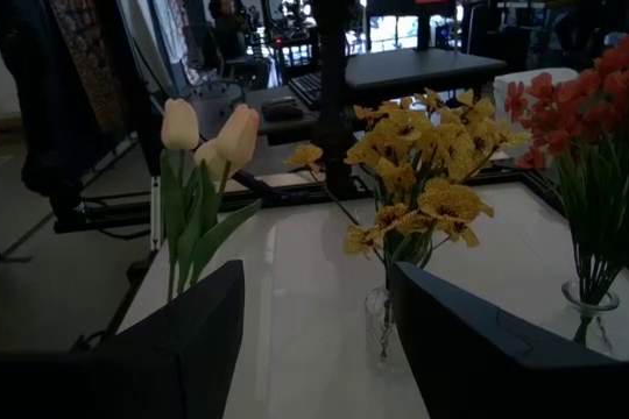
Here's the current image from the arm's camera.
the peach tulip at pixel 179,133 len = 0.045 metres
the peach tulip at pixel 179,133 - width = 0.029 metres
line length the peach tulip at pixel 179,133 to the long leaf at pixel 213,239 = 0.095 metres
